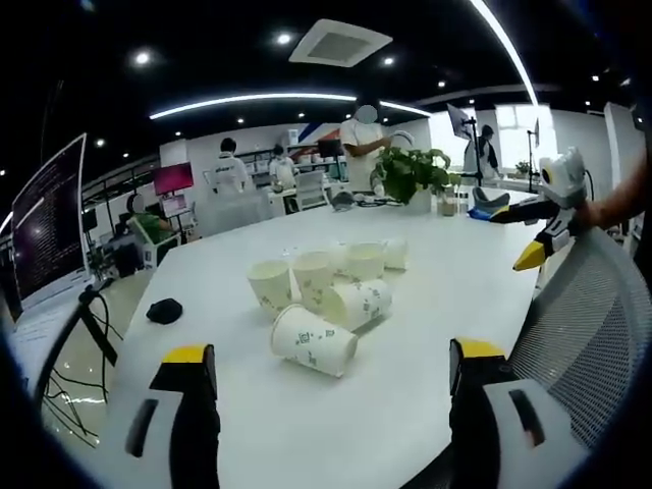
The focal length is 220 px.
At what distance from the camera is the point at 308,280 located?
0.326 meters

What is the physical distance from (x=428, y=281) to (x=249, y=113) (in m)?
5.179

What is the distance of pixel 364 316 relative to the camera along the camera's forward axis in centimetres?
27.2

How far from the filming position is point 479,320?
0.845 feet

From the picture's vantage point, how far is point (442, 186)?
31.02 inches

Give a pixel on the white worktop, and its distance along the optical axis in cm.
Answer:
(428, 367), 21.2 cm

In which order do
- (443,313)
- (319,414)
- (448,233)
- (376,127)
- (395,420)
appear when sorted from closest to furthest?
(395,420) < (319,414) < (443,313) < (448,233) < (376,127)

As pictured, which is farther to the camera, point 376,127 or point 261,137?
point 261,137

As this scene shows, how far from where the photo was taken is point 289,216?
4.229 feet

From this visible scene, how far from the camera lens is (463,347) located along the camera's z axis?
0.079 metres

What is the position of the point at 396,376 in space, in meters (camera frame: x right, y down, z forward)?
(0.077, 0.153, 0.212)

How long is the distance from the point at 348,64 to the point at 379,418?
318.0 cm

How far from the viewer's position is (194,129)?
361.0 centimetres

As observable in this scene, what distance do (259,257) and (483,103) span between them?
5.820m

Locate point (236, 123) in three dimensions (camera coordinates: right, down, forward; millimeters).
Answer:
(-2198, -2829, 4159)

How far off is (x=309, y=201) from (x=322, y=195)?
238 millimetres

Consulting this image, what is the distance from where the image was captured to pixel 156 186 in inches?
84.62

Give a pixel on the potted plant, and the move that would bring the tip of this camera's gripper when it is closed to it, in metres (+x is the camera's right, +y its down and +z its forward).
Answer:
(413, 172), offset (0.329, -0.337, 0.662)

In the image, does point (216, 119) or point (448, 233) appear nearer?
point (448, 233)
